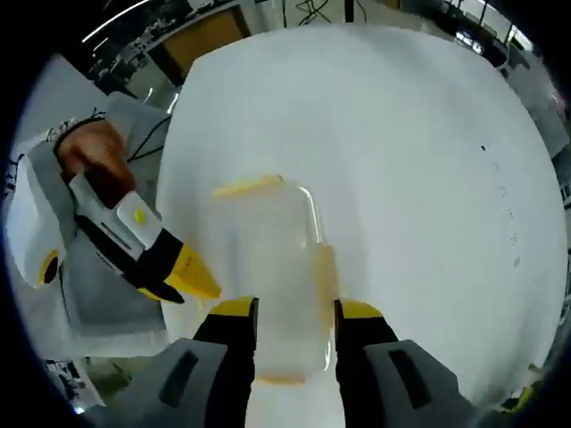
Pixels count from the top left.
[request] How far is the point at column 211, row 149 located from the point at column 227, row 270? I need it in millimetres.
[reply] Around 184 millimetres, point to point.
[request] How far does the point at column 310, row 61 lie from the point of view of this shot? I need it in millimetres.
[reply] Close to 277 millimetres.
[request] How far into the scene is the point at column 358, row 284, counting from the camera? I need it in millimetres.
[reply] It's about 189 millimetres away.
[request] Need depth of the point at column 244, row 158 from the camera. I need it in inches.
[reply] 9.7 inches or so.
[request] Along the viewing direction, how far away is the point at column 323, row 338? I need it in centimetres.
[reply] It's about 18.3 centimetres away.
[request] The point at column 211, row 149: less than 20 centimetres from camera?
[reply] nope
